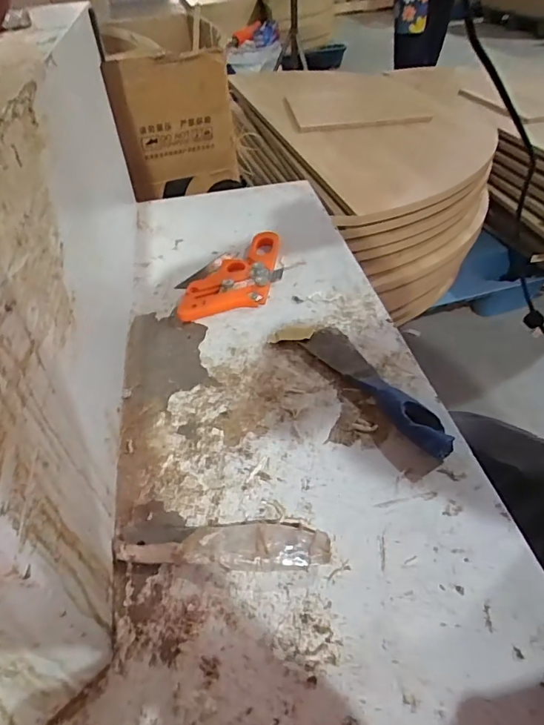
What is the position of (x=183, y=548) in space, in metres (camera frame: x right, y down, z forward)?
(-0.061, 0.128, 0.322)

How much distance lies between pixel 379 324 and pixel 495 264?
954 millimetres

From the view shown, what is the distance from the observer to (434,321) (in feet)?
4.189

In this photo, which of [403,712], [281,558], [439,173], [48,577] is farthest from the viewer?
[439,173]

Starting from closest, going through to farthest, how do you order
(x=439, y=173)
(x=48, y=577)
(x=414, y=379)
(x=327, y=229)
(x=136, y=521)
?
(x=48, y=577) < (x=136, y=521) < (x=414, y=379) < (x=327, y=229) < (x=439, y=173)

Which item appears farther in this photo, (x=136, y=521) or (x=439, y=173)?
(x=439, y=173)

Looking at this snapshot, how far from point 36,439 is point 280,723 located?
20.2cm

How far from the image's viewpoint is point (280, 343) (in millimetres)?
473

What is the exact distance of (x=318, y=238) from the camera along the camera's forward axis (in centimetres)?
62.8

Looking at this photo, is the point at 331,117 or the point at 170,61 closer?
the point at 170,61

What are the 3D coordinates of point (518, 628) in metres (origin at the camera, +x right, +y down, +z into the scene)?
(0.148, 0.160, 0.281)

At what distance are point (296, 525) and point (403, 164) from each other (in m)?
0.910

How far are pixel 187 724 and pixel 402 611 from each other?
14.0 centimetres

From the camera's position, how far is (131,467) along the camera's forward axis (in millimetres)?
381

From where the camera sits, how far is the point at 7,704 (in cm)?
22.7

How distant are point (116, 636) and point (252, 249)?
449 mm

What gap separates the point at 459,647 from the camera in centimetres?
27.7

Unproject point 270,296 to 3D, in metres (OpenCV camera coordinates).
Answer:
(-0.001, -0.075, 0.539)

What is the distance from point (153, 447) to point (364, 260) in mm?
628

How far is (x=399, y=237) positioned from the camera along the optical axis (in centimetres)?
89.2

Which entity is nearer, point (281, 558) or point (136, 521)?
point (281, 558)

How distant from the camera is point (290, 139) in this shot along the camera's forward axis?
111.9 centimetres

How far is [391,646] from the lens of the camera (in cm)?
27.9
